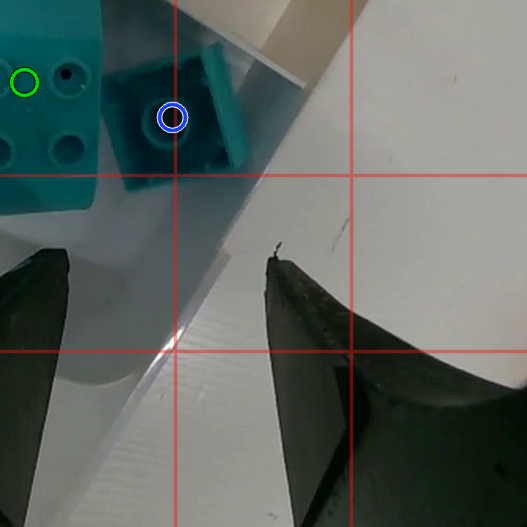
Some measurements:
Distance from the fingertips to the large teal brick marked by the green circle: 2 inches.
